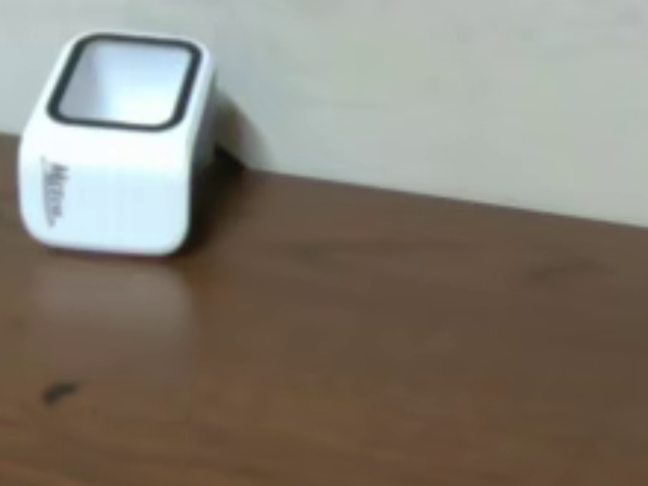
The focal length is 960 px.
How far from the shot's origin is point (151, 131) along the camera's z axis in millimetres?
507

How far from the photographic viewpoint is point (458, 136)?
23.57 inches

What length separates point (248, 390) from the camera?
0.415m

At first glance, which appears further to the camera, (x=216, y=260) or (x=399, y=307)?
(x=216, y=260)

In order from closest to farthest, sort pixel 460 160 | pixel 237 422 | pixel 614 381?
1. pixel 237 422
2. pixel 614 381
3. pixel 460 160

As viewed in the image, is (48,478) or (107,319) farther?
(107,319)

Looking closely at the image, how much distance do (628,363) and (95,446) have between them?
248 millimetres

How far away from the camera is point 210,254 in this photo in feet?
1.735

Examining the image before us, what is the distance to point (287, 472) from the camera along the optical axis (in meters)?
0.366

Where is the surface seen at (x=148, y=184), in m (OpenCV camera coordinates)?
(-0.087, -0.029, 0.500)

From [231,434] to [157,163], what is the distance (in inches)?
6.60

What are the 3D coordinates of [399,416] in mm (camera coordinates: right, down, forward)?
(33, 74, 403)

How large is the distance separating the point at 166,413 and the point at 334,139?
0.271 m

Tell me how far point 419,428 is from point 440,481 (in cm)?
3.4

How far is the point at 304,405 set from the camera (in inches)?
16.03

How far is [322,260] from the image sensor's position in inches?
20.81

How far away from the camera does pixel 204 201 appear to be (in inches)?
23.21

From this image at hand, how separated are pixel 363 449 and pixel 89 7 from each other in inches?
14.54

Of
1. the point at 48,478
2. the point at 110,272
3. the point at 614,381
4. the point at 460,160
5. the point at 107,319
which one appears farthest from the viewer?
the point at 460,160

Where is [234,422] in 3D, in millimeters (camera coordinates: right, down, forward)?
(-36, 74, 394)

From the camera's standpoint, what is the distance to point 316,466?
37.0 cm

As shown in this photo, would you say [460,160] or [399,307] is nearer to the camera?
[399,307]

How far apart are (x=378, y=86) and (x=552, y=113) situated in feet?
0.352
